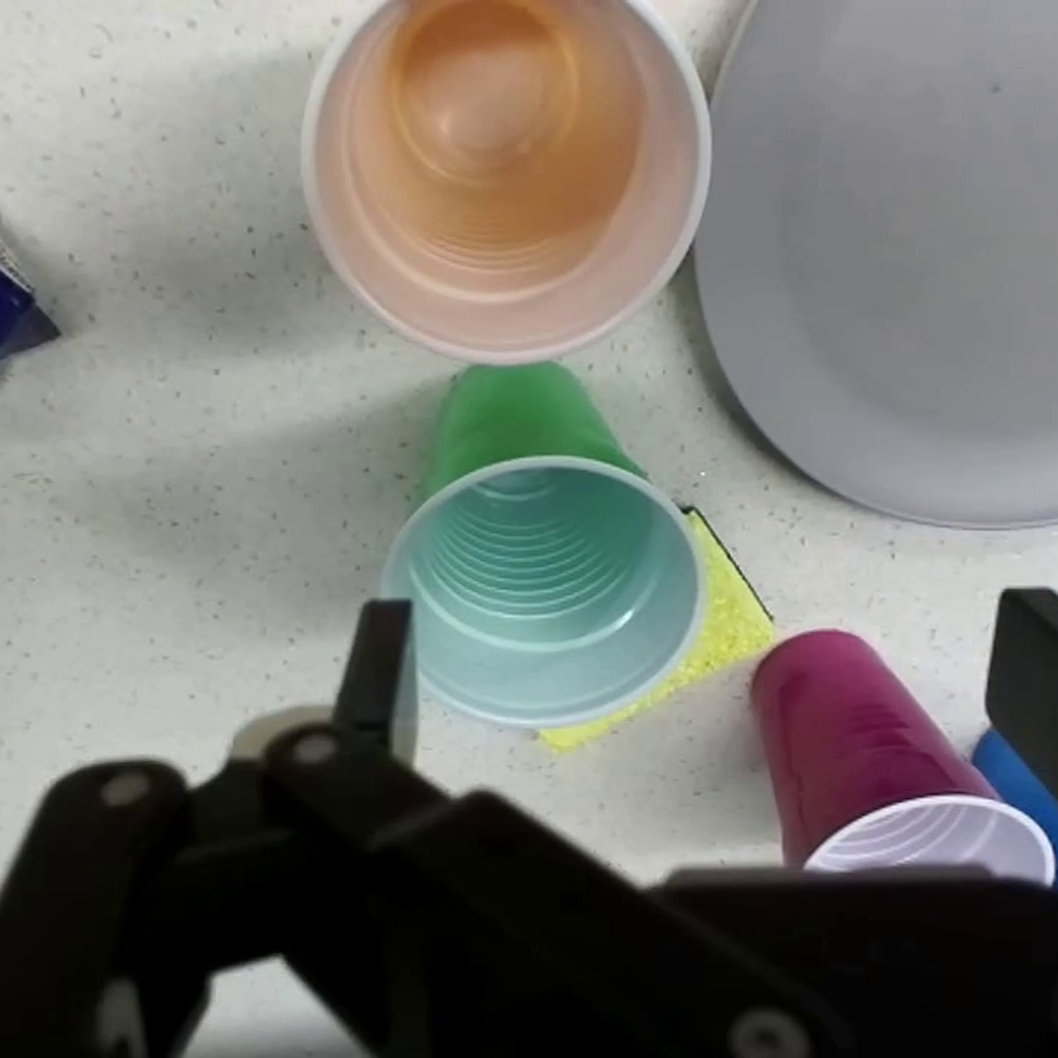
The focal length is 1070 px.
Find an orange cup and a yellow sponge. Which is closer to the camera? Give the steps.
Orange cup: at (509, 112), depth ~ 34.6 cm
Yellow sponge: at (736, 622), depth ~ 43.0 cm
Comparison: 34.6 < 43.0
Closer: orange cup
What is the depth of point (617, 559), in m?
0.349
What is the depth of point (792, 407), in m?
0.396
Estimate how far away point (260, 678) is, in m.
0.457
